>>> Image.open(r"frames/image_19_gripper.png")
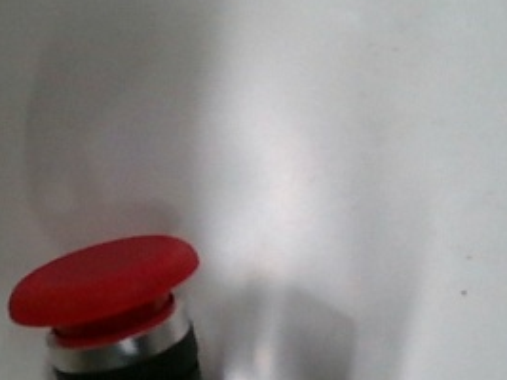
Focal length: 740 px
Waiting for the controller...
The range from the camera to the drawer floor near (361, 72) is 6.7 inches.
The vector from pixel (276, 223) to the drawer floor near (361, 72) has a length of 1.5 inches.
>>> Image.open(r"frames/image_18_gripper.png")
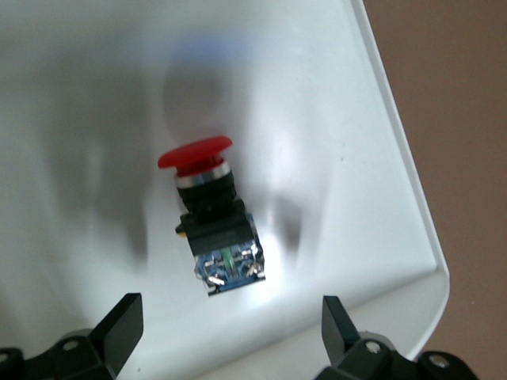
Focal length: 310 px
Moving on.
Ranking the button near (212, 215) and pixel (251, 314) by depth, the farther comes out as pixel (251, 314).
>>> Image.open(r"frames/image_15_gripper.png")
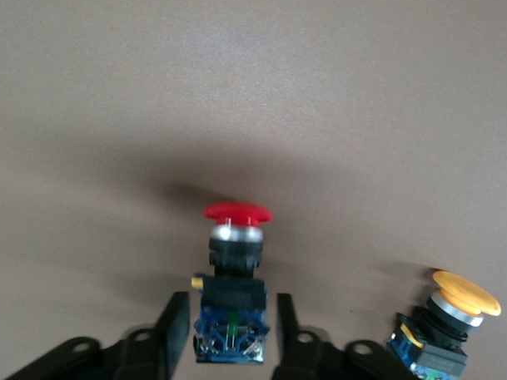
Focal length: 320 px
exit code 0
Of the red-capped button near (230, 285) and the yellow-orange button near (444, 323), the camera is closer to the red-capped button.
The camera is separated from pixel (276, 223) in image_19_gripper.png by 6.7 inches.
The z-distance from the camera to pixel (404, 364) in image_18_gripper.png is 4.0 inches.
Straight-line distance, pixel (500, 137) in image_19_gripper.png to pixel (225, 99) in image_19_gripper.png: 2.6 inches.
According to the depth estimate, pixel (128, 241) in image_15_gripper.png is 7.7 inches from the camera.
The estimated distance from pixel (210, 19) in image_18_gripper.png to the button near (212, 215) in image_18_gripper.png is 4.1 inches.
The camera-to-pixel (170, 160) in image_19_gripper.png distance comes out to 6.5 inches.
